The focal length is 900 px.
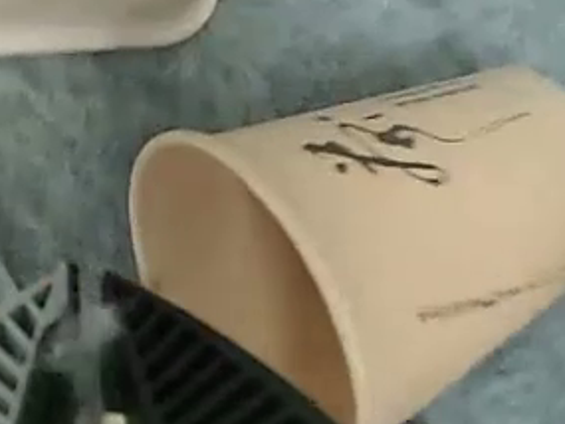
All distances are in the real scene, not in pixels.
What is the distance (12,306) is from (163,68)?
88mm

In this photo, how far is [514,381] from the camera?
22.7 cm

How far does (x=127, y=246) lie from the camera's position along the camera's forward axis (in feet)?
0.61

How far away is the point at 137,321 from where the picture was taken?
119 millimetres

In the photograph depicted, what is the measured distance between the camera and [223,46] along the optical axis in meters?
0.21

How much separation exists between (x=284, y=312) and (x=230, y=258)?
0.02m

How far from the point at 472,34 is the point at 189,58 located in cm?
8.0

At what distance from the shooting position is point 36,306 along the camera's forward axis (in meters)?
0.12

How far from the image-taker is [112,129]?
0.18m

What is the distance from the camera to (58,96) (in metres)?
0.18

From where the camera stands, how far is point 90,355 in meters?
0.12

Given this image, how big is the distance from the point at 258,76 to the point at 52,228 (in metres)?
0.07

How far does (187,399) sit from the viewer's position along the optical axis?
10.3cm

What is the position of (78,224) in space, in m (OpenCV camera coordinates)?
(-0.041, 0.003, 0.180)

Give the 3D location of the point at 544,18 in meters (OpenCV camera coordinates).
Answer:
(0.068, -0.051, 0.247)

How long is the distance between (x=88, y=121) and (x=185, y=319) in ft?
0.26

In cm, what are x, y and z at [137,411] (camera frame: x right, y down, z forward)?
(-1.7, 2.3, 10.4)
